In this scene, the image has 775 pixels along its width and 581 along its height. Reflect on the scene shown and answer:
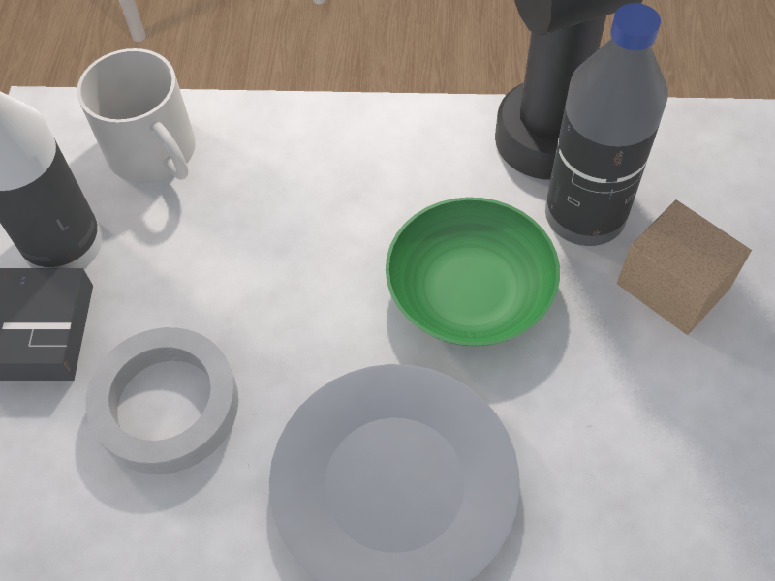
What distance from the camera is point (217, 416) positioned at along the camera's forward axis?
0.688m

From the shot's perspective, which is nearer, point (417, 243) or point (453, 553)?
point (453, 553)

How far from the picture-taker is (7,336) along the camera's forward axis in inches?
28.41

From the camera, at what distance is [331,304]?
76.1 cm

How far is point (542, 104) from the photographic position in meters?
0.765

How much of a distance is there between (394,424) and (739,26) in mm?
1523

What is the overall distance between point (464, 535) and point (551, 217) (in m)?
0.278

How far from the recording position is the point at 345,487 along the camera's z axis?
0.679 meters

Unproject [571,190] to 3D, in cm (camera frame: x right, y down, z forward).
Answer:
(14.3, -7.8, 73.2)

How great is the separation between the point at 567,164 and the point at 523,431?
0.205m

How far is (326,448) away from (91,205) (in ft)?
1.025

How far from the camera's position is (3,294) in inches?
29.16

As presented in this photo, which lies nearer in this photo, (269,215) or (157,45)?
(269,215)

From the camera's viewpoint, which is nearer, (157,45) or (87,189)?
(87,189)

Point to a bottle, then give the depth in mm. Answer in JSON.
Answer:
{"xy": [607, 132], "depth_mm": 660}

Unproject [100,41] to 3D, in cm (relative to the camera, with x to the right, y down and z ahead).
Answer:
(-58.9, -51.1, 192.5)

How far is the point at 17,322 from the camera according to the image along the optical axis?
0.727m

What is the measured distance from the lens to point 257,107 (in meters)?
0.870
